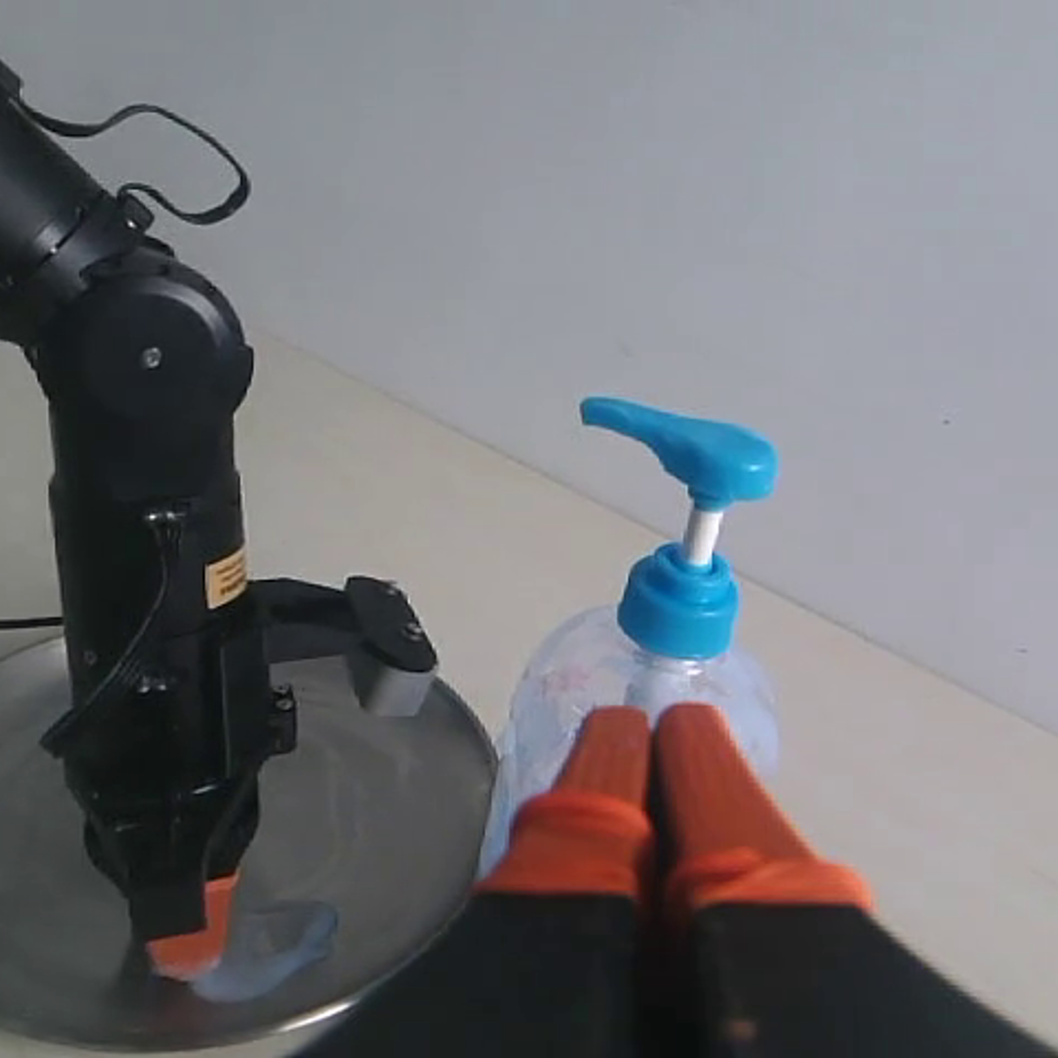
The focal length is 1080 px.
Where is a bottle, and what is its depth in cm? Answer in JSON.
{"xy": [653, 651], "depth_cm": 32.7}
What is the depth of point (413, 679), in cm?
38.0
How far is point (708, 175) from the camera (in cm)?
66.3
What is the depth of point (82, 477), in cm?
32.3
